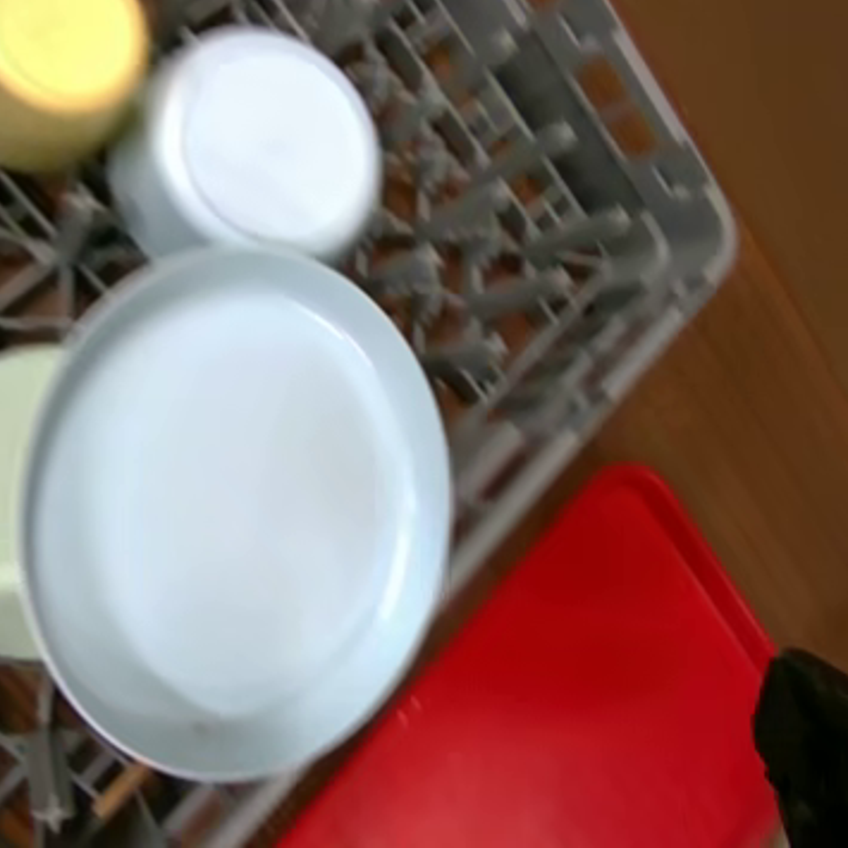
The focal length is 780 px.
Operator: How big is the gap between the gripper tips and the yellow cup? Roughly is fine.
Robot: 24 centimeters away.
